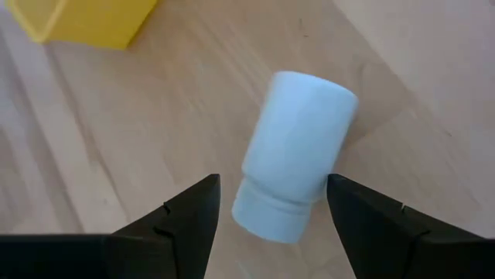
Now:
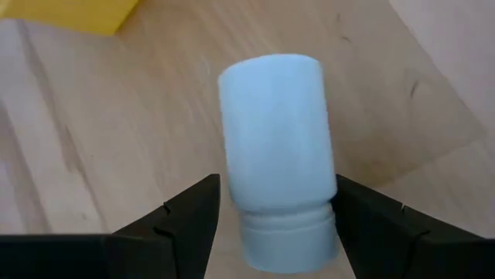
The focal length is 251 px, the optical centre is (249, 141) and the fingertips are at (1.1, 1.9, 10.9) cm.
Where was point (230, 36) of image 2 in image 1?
[219, 44]
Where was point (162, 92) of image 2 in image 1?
[168, 94]
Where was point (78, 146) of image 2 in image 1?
[99, 143]
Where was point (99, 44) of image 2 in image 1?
[113, 58]
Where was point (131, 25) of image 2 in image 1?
[139, 41]
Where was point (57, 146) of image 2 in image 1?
[81, 144]
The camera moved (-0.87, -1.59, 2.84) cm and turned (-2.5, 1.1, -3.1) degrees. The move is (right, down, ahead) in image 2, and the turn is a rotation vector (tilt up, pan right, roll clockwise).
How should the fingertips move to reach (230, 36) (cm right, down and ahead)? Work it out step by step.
Same point in image 1: (219, 44)
Lens distortion: small
Corrected for the turn = (219, 44) rotated by (2.5, -1.1, 3.1) degrees = (219, 29)
Parallax in x = 219 - 230 = -11 px
Pixels from centre = 219 - 249 = -30 px
Depth = (focal length * move right - pixels from centre * move ahead) / parallax = (251 * (-0.87) - (-30) * 2.84) / (-11) = (-218.37 - (-85.2)) / (-11) = -133.17 / (-11) = 12.1 cm
Right of the camera = (x - centre x) * depth / focal length = (230 - 249) * 12.1 / 251 = -0.9 cm
Down from the camera = (y - centre y) * depth / focal length = (36 - 141) * 12.1 / 251 = -5.1 cm
From the fingertips = (right, down, depth) - fingertips = (-0.9, -5.1, 12.1) - (1.1, 1.9, 10.9) = (-2.0, -7.0, 1.2) cm
Between the fingers? no
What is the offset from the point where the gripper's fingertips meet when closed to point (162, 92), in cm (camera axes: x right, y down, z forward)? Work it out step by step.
Same point in image 1: (168, 94)
Lens distortion: small, but there's too little parallax to triangulate reliably
Depth ~ 13.4 cm
Right of the camera = (x - centre x) * depth / focal length = (162 - 249) * 13.4 / 251 = -4.6 cm
Down from the camera = (y - centre y) * depth / focal length = (92 - 141) * 13.4 / 251 = -2.6 cm
From the fingertips = (right, down, depth) - fingertips = (-4.6, -2.6, 13.4) - (1.1, 1.9, 10.9) = (-5.7, -4.5, 2.5) cm
Between the fingers? no
